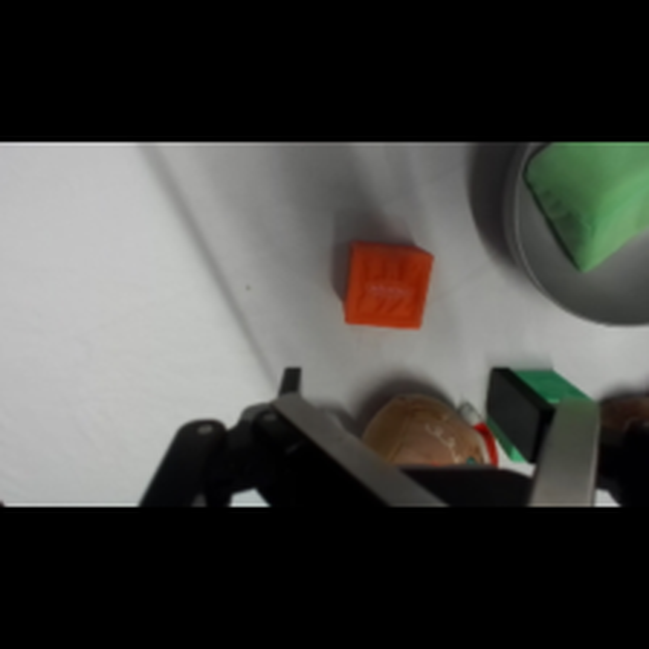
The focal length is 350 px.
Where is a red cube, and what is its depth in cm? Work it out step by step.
Position in the image: (389, 285)
Endpoints: (382, 325), (392, 244)
Size in the image = √((392 − 382)² + (325 − 244)²) = 82 px
Actual size ≈ 5.8 cm
Depth = focal length × actual size / size in the image = 350 × 5.8 / 82 = 24.8 cm
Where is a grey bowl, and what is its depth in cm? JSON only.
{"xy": [511, 218], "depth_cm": 23.1}
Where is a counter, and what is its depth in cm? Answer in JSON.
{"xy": [131, 320], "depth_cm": 31.5}
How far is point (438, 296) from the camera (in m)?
0.301
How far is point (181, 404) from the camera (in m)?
0.340
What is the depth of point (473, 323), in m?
0.307
